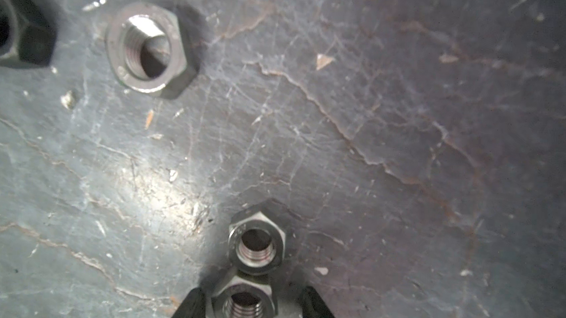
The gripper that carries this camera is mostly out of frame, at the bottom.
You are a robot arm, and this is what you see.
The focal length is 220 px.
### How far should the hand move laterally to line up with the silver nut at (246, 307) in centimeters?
0.2 to the left

